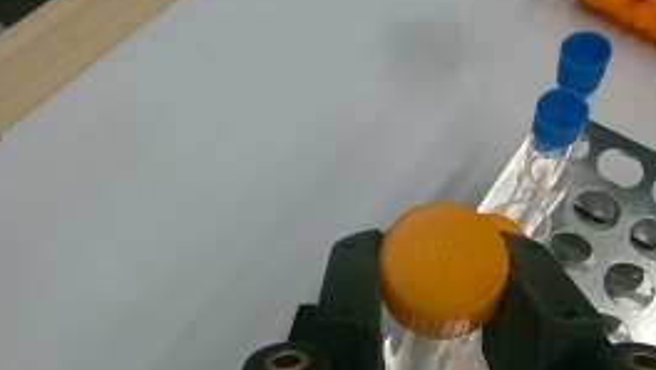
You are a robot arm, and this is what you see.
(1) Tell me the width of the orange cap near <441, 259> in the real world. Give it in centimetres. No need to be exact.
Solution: 2 centimetres
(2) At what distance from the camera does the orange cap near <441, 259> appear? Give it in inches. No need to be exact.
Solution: 4 inches
